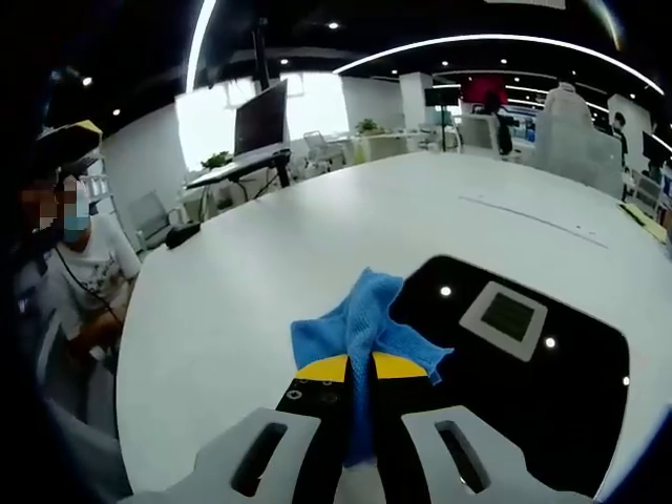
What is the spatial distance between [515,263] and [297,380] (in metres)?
0.226

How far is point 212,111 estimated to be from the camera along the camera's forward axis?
291.9cm

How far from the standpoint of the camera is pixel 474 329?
5.17 inches

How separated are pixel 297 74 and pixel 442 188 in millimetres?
5383

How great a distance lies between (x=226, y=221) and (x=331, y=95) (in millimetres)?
5465

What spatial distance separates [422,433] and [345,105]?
5.965m

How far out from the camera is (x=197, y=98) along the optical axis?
260.1 centimetres

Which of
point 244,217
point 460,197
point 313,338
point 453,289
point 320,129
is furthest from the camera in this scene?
point 320,129

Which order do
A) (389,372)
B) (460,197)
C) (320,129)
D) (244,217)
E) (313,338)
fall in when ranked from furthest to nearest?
(320,129)
(244,217)
(460,197)
(313,338)
(389,372)

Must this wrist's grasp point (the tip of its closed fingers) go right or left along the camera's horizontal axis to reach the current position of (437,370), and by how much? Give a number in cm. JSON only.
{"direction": "right", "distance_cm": 4.0}

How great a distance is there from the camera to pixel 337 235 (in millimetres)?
288

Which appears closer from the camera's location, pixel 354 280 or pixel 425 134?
pixel 354 280

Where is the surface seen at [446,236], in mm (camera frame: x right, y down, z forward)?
(116, -26, 249)

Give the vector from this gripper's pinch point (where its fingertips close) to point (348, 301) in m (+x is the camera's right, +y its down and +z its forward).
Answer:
(-0.013, -0.026, 0.021)

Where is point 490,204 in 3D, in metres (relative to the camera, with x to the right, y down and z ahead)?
(0.242, -0.093, 0.320)

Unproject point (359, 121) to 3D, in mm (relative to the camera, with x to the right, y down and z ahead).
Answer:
(228, -3533, 4931)

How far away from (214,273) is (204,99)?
4716 mm

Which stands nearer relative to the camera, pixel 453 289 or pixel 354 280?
pixel 453 289

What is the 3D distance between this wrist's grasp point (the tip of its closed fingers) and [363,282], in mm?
43

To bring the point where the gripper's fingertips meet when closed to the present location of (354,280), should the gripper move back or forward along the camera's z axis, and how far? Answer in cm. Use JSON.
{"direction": "forward", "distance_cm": 7.8}

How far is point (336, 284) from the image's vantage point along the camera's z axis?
20.6 centimetres

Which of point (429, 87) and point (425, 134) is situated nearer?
point (425, 134)

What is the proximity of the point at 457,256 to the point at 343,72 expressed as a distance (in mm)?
6249

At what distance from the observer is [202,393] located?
0.374 ft

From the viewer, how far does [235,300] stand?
203mm

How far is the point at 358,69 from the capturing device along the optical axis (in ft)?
13.619

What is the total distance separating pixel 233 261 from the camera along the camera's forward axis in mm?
274
